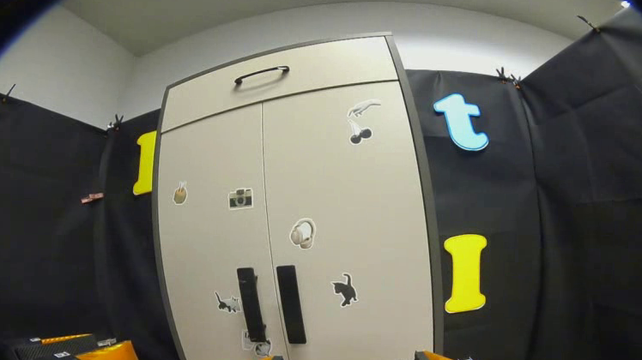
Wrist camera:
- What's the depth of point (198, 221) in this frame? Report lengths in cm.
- around 46.0 centimeters
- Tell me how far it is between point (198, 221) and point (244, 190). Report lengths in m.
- around 0.109 meters
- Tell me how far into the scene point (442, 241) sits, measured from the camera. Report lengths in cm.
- around 88.1 centimeters
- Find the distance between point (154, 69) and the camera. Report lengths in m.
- around 1.363 meters
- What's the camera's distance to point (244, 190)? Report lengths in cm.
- around 45.6 centimeters
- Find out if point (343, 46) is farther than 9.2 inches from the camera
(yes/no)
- yes
